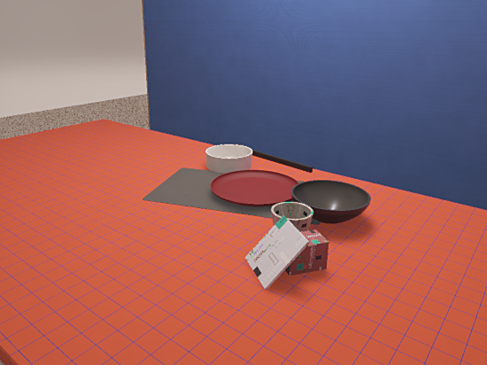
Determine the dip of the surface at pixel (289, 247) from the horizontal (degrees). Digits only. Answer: 46
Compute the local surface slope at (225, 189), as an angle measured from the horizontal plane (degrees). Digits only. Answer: 1
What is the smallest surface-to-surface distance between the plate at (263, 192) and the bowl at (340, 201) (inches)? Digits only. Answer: 1
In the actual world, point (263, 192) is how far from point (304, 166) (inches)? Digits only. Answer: 8
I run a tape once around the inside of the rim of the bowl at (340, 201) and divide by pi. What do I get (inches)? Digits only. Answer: 6
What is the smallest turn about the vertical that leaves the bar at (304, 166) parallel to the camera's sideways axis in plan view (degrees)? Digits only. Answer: 44
